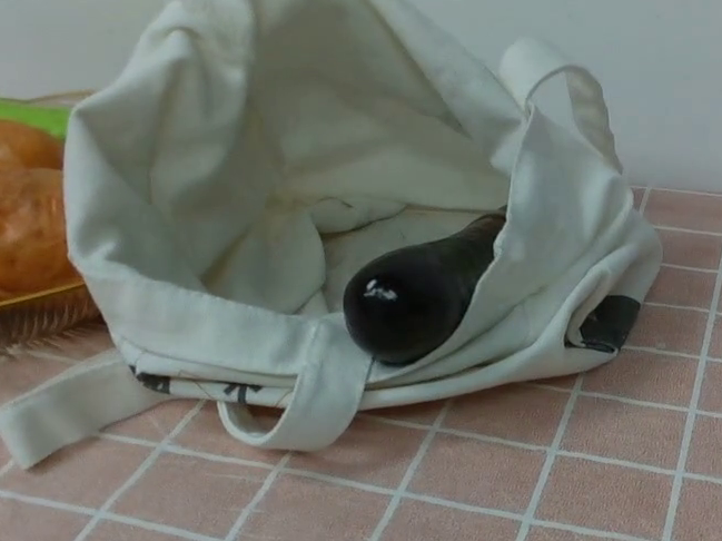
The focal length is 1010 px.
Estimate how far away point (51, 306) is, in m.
0.424
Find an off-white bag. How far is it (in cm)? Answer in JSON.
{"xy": [299, 140], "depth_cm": 48.3}
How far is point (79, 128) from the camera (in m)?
0.373
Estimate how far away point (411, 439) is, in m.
0.398
